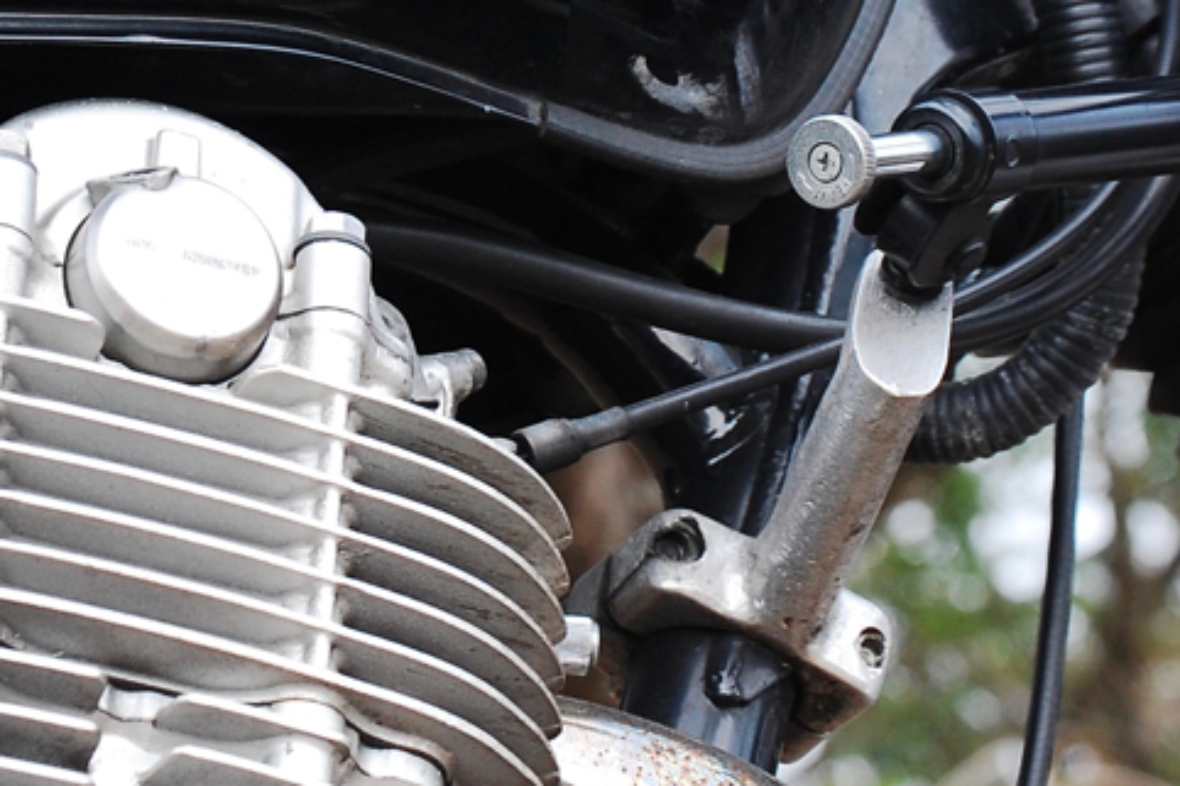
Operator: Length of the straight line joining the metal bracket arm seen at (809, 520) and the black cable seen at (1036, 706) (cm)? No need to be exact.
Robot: 16 cm
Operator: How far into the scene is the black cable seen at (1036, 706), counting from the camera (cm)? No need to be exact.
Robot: 104 cm
